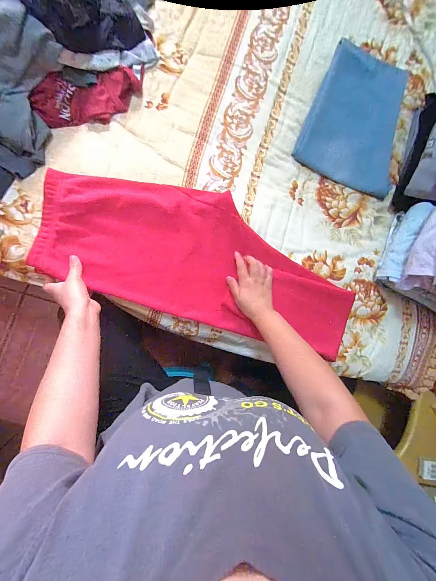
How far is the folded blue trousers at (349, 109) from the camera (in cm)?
60.8
